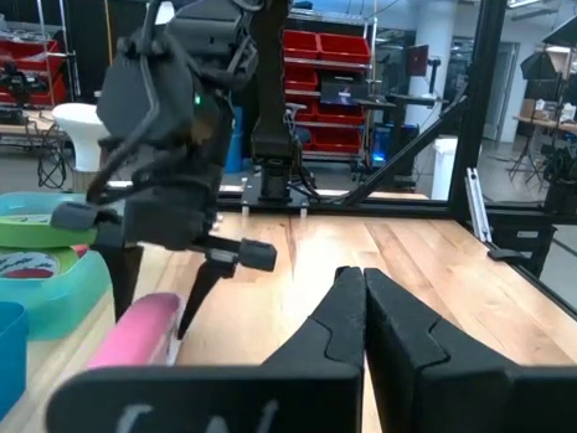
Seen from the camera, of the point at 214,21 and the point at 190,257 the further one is the point at 190,257.
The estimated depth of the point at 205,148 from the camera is 342 mm.
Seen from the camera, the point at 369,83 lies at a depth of 3661 mm.
